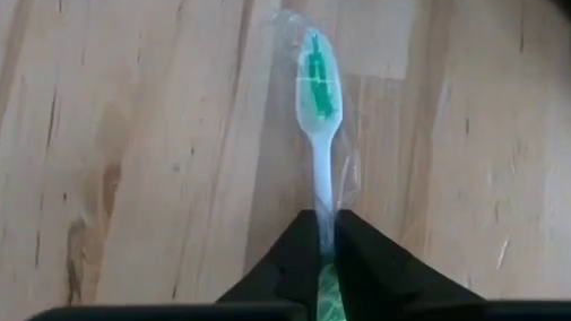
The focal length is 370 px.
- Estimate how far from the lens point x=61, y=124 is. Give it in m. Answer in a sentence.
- The camera is 0.091 m from point x=61, y=124.
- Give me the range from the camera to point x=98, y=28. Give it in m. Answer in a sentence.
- It's 0.093 m away.
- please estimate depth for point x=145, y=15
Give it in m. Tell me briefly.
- Maybe 0.092 m.
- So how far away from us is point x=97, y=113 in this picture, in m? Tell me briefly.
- About 0.087 m.
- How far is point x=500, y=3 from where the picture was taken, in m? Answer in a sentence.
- The camera is 0.088 m from point x=500, y=3.
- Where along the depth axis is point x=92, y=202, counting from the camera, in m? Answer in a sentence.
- It's about 0.085 m away.
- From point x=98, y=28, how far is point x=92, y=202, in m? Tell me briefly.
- ~0.044 m
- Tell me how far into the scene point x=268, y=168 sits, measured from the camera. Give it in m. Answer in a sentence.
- I'd say 0.085 m.
